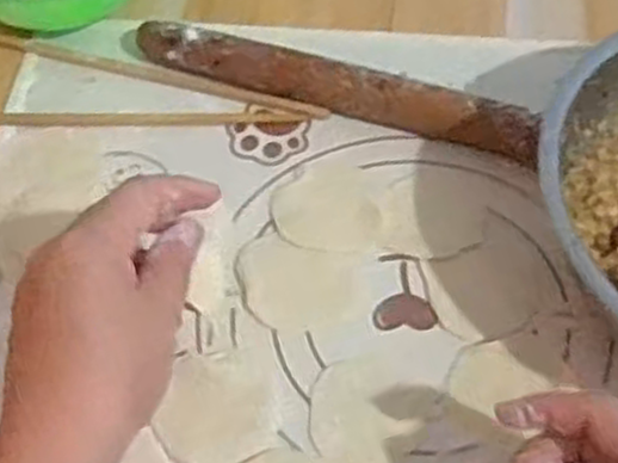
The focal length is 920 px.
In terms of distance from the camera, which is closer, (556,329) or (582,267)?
(582,267)

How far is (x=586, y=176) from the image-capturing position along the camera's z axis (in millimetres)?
506

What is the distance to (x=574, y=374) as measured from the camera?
47.1 cm

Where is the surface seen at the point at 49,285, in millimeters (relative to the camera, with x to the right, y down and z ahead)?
(-97, 20, 343)

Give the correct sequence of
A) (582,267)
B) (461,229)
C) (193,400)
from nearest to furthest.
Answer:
(582,267) → (193,400) → (461,229)

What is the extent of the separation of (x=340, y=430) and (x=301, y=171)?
160 millimetres

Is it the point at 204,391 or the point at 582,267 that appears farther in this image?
the point at 204,391

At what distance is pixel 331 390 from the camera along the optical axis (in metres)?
0.470

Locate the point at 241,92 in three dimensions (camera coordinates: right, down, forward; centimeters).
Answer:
(-4.2, -8.7, 57.4)

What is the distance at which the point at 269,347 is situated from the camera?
48.3 cm

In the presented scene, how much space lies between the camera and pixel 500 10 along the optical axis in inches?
24.25

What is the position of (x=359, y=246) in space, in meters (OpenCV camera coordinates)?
(0.028, 0.008, 0.516)

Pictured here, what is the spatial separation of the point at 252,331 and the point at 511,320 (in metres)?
0.136

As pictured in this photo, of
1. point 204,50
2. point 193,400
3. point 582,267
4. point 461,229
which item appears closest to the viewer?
point 582,267

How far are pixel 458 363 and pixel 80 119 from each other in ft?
0.900

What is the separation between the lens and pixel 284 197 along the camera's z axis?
1.747 feet

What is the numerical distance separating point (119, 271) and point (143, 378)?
0.041m

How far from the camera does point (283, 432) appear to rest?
45.8cm

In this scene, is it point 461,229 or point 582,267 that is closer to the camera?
point 582,267

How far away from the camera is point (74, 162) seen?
1.799 ft

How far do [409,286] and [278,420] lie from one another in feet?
0.338

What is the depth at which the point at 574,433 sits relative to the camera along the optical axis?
0.375 meters

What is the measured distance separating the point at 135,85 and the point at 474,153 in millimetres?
217
